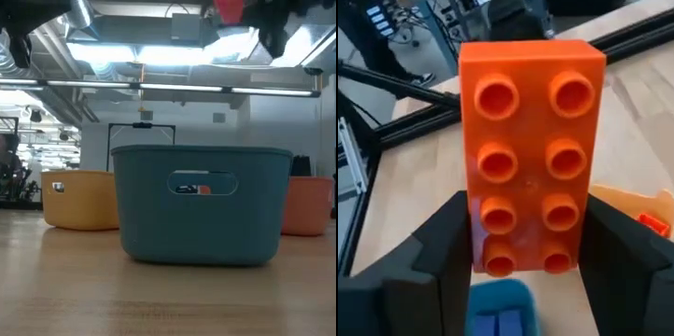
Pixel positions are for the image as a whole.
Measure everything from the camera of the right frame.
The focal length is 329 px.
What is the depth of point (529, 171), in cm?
8.2
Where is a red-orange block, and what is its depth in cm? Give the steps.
Location: (528, 153)
Edge pixels: (464, 160), (593, 153)
Span in pixels = sqrt((593 - 464)^2 + (160 - 153)^2) = 129 px
Actual span ≈ 3.2 cm
Distance from the camera = focal length * actual span / span in pixels = 329 * 3.2 / 129 = 8.2 cm
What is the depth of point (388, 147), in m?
0.692
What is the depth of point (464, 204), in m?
0.092
